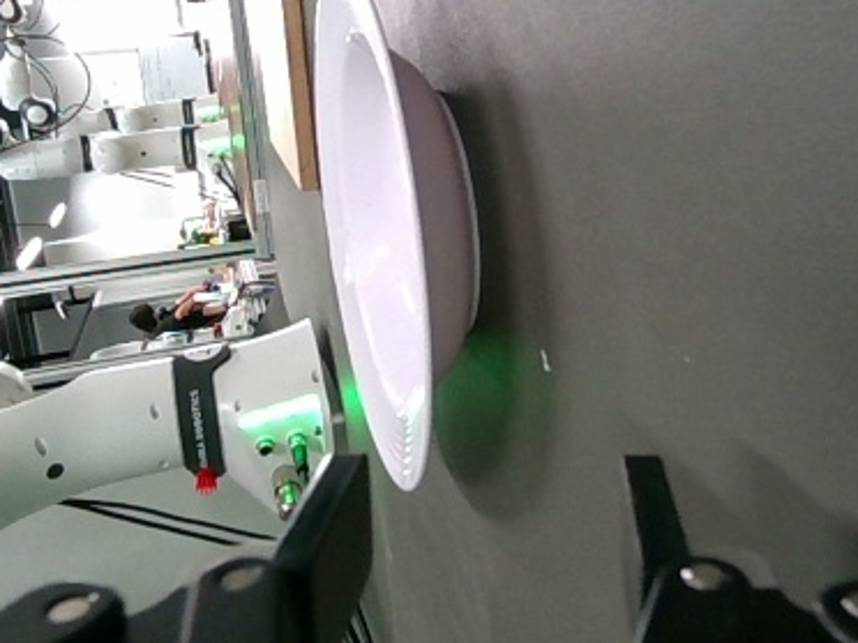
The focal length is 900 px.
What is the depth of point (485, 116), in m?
0.306
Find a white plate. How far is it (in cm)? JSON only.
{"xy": [381, 206], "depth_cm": 42.1}
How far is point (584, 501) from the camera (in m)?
0.263
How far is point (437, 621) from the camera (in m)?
0.510
